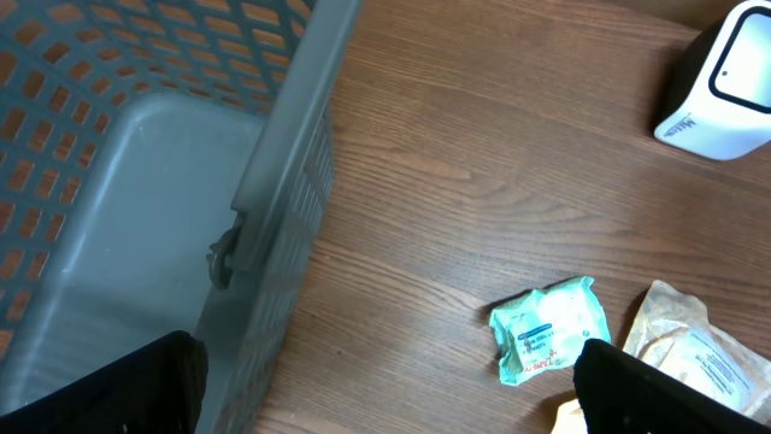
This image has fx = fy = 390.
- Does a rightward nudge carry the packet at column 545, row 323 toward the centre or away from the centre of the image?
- away from the centre
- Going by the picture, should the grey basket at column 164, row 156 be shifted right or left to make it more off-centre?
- left
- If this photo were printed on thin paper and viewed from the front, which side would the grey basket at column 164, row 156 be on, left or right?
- left
